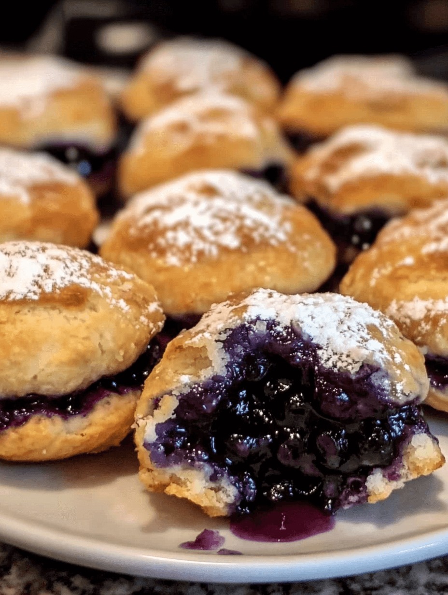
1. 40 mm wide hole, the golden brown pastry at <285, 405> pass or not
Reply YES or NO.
NO.
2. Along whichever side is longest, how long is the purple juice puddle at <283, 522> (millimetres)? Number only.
25
